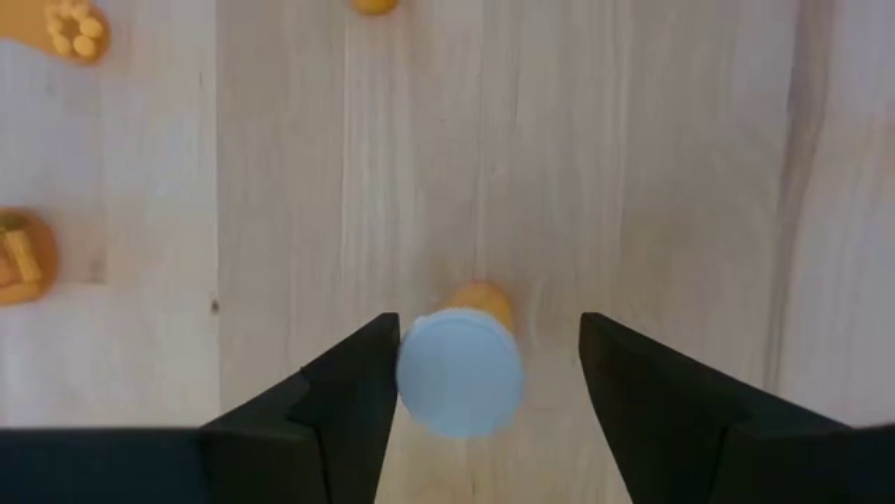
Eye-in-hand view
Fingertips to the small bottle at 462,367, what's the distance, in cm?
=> 1.9
